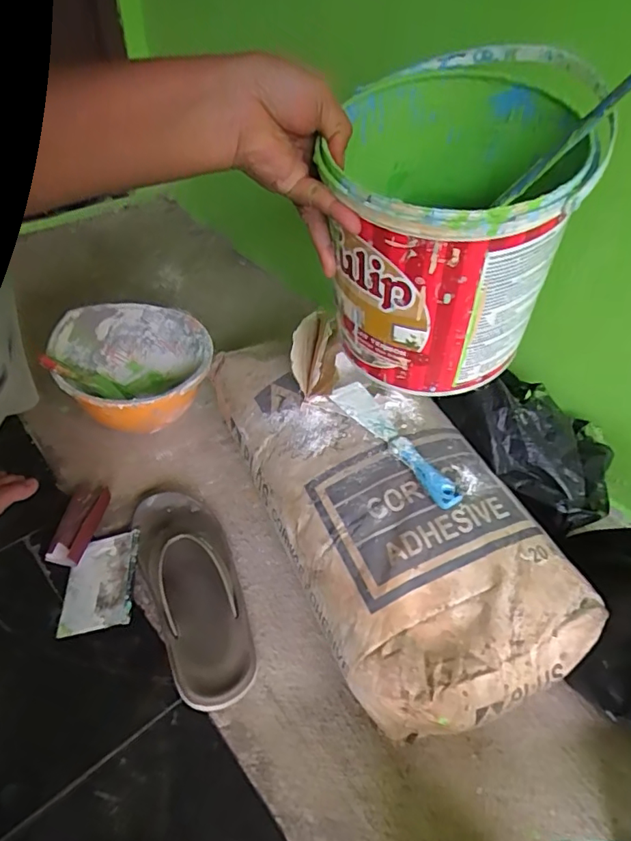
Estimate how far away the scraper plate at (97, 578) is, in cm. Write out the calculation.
Endpoints: (137, 530), (56, 638)
Actual size: about 16.2 cm
Size in the image = sqrt((137 - 56)^2 + (638 - 530)^2) = 135 px
Focal length: about 520 px
Depth = focal length * actual size / size in the image = 520 * 16.2 / 135 = 62.4 cm
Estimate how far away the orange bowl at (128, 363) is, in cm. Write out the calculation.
Endpoints: (41, 360), (213, 360)
Actual size: about 26.3 cm
Size in the image = 213 - 41 = 172 px
Depth = focal length * actual size / size in the image = 520 * 26.3 / 172 = 79.5 cm
